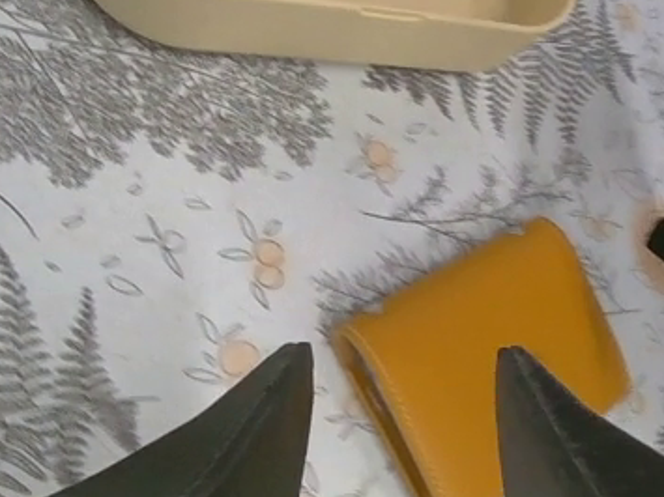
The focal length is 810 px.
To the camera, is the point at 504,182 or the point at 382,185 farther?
the point at 504,182

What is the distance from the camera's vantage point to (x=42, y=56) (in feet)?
0.830

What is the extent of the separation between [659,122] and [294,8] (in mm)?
217

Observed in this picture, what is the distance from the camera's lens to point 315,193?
0.283 m

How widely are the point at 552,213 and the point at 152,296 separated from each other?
0.559 ft

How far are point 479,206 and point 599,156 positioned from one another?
7.8cm

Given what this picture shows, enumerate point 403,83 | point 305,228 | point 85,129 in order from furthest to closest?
1. point 403,83
2. point 305,228
3. point 85,129

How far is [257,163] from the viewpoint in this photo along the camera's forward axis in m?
0.276

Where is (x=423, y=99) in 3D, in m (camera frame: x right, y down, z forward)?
(0.037, -0.058, 0.317)

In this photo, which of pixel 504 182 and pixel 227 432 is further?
pixel 504 182

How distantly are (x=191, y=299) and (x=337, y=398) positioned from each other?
5.7 centimetres

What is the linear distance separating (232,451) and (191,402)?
0.154 meters

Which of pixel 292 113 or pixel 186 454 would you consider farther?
pixel 292 113

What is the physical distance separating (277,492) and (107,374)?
137 millimetres

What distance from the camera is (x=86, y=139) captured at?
0.252 metres

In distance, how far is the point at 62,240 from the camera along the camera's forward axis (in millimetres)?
241

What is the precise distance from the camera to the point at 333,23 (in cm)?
26.3

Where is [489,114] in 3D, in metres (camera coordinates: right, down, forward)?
(0.065, -0.055, 0.329)

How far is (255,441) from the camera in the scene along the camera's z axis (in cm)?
9.8

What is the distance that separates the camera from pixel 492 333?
0.905ft

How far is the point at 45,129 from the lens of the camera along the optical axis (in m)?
0.248

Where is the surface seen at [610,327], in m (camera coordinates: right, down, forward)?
(0.109, 0.031, 0.305)

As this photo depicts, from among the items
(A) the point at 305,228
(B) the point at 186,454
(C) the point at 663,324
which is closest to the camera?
(B) the point at 186,454
